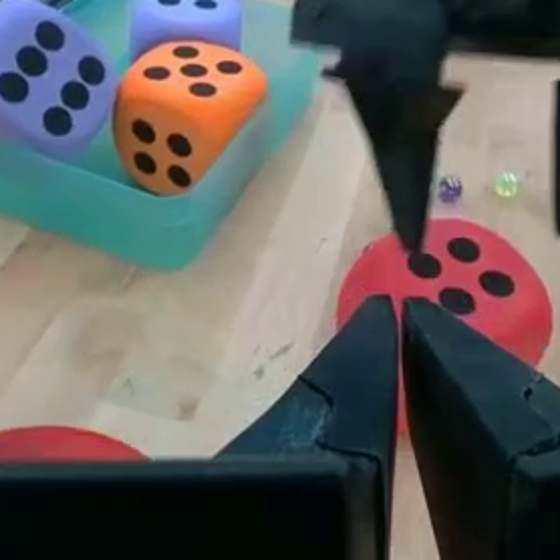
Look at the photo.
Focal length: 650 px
**Question:** If I want a cropped picture showing the orange die at (192, 93) without the red die at (468, 270), should I cut from the left or right side?
**Answer:** right

**Question:** To grab the red die at (468, 270) from the side while staying clear of the orange die at (192, 93), approach from its right or left side, camera's view?
**Answer:** right

**Question:** If you cut the photo in half but wanted to keep the part of the teal tray at (79, 200), which half would you keep, left or right?
**Answer:** left

